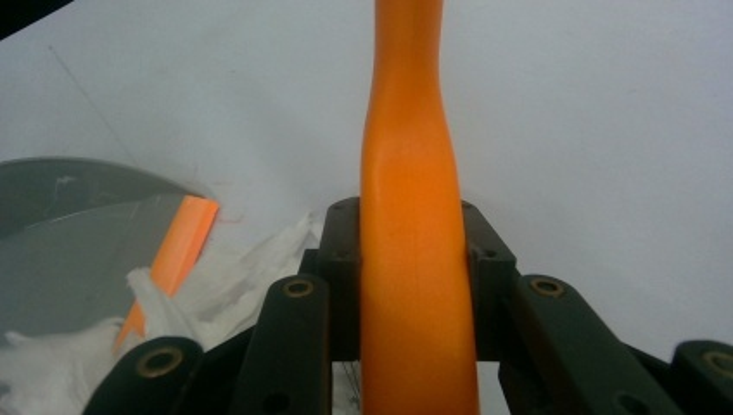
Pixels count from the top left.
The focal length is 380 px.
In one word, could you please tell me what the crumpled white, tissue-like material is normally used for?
Wiping

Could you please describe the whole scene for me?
A dark gripper is holding a smooth orange handle above a pale, plain surface. To the left is a grey object with an orange edge, partly covered by crumpled white material that looks like tissue.

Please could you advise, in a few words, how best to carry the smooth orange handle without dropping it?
Firmly, without letting it twist.

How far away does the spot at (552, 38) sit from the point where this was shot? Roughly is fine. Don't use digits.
Twenty-one centimetres

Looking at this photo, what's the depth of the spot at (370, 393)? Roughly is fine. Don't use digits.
Seven centimetres

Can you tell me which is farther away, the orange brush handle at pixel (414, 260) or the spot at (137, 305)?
The spot at (137, 305)

